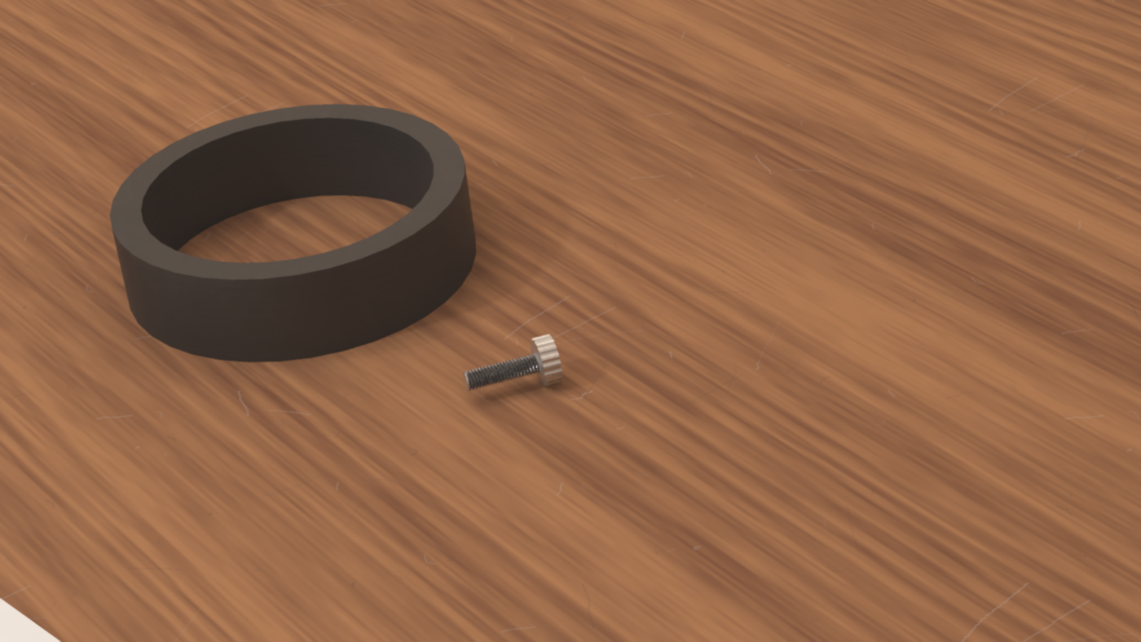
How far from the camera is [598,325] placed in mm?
658

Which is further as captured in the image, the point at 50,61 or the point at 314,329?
the point at 50,61

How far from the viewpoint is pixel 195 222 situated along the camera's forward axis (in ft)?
2.354

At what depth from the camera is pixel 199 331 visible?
66.1 centimetres

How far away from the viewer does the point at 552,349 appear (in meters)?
0.631

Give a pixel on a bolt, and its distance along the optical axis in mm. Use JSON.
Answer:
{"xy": [521, 367], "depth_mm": 633}

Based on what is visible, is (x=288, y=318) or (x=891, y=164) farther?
(x=891, y=164)

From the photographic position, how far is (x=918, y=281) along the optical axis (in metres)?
0.660

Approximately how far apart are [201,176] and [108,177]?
51mm

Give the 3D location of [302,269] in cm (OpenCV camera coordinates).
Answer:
(-6.5, -1.3, 64.9)

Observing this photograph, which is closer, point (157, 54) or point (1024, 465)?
point (1024, 465)

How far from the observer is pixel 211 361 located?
0.663 metres

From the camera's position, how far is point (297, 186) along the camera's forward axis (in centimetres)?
72.9

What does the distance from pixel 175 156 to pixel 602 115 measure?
0.124 meters

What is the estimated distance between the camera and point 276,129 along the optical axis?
71.9 cm

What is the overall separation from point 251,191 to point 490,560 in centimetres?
18.3

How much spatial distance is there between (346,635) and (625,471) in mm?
79

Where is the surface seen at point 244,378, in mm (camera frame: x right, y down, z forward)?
(-80, 14, 655)
